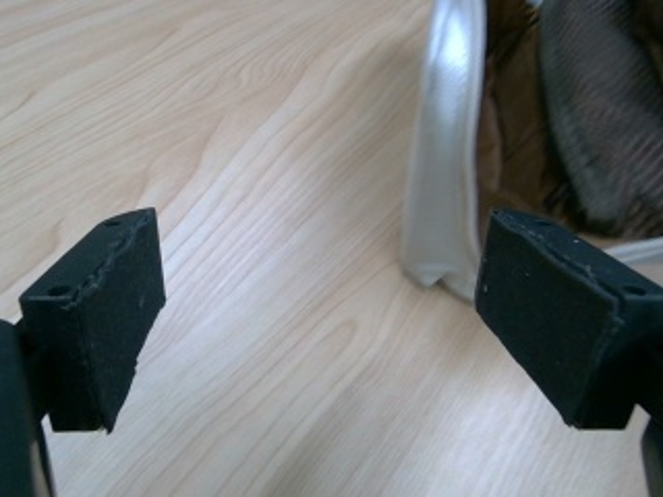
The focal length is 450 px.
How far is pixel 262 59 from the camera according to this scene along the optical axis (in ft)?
0.994

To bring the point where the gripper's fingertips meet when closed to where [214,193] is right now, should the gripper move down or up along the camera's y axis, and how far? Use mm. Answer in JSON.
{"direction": "up", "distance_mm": 30}

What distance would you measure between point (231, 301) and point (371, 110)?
160mm

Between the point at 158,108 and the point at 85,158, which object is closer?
the point at 85,158

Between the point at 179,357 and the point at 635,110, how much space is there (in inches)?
8.05

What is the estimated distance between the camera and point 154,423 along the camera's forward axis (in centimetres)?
15.3

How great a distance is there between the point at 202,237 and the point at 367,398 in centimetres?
10.2

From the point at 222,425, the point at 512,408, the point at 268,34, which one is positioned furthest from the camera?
the point at 268,34

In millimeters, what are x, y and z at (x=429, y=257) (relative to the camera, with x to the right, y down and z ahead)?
(41, 4, 194)

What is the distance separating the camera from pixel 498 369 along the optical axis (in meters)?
0.188

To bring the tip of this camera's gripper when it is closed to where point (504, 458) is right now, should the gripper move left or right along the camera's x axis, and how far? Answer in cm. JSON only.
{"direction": "right", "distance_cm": 6.2}

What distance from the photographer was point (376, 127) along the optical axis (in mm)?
274

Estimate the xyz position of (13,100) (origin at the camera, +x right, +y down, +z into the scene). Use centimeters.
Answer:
(-18.3, -8.6, 24.1)

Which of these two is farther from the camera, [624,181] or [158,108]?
[158,108]

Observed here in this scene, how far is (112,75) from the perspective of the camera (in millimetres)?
268

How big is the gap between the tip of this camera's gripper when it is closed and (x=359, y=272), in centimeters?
9.7

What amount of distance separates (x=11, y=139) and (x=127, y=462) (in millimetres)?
182

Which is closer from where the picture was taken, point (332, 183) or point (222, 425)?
point (222, 425)

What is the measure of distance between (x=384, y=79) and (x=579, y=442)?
236 mm

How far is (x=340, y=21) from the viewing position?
0.351 meters

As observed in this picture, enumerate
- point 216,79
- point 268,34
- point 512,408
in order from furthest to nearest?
1. point 268,34
2. point 216,79
3. point 512,408

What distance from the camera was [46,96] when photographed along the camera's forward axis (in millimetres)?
247

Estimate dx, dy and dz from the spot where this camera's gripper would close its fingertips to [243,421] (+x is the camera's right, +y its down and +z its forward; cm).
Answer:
(-3.1, 6.0, 4.7)

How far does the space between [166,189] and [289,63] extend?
14.0cm

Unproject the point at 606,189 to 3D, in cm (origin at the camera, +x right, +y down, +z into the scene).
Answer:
(9.6, -2.1, 16.6)

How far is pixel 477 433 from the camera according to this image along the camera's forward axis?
170 millimetres

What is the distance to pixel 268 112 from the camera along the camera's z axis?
0.879ft
